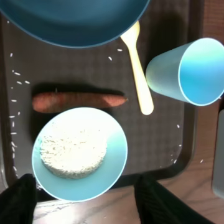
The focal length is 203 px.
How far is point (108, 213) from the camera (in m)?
0.326
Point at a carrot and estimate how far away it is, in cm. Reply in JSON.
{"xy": [76, 101], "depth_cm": 26.0}
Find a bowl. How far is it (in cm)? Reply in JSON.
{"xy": [79, 152], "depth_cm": 28.2}
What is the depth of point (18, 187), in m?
0.077
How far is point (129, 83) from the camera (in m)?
0.298
